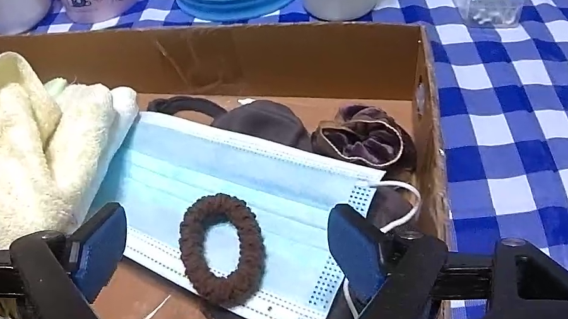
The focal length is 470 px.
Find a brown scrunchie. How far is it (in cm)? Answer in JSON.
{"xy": [230, 290], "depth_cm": 20.5}
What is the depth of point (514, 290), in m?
0.065
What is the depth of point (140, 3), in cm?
48.1
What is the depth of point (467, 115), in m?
0.297
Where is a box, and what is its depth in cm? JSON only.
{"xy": [317, 69], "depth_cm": 31.0}
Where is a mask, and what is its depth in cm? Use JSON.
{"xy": [170, 162], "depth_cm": 26.9}
